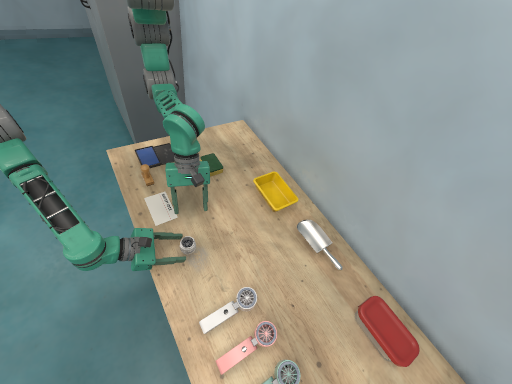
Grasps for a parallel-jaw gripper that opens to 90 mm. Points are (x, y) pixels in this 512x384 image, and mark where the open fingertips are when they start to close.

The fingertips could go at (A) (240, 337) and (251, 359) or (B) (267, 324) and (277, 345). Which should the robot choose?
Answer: A

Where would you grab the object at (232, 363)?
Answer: [[241, 337], [251, 358]]

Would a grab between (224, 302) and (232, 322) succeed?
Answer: Yes

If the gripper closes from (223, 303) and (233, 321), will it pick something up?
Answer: Yes

